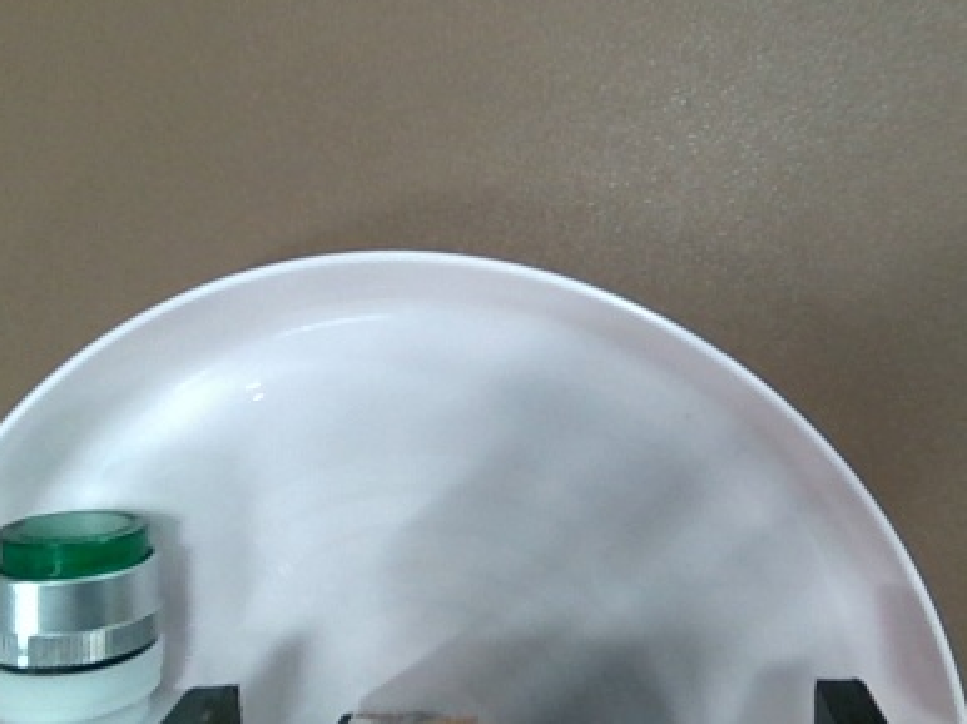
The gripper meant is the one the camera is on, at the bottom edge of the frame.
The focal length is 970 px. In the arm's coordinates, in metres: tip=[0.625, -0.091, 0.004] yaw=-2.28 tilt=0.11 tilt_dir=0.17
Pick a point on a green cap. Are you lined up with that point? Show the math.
Green cap: pixel (61, 544)
Going straight down, the gripper lands at: (536, 675)
Error right in the picture ≈ -0.074 m
Error up in the picture ≈ 0.028 m
Picture right, in the arm's axes = (cos(yaw), sin(yaw)) = (cos(-2.28), sin(-2.28)) = (-0.651, -0.759)
Picture up, in the arm's axes = (-sin(yaw), cos(yaw)) = (0.759, -0.651)
Move = error right * picture right + error up * picture up = -0.074 * (-0.651, -0.759) + 0.028 * (0.759, -0.651) = (0.069, 0.038) m
New position = tip + move = (0.625, -0.091) + (0.069, 0.038) = (0.694, -0.053) m
Distance to move = sqrt(0.069^2 + 0.038^2) = 0.079 m
Lined up (within 0.02 m)? 0.079 >= 0.02, so no
